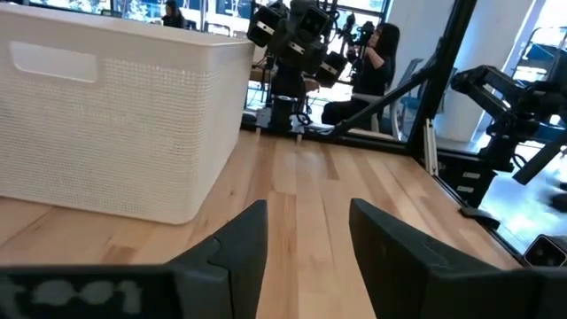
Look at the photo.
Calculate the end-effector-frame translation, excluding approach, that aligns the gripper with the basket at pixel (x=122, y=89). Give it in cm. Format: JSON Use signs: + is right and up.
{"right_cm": -16.9, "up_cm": 2.8}
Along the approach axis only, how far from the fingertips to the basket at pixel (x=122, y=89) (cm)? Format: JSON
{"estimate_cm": 18.8}
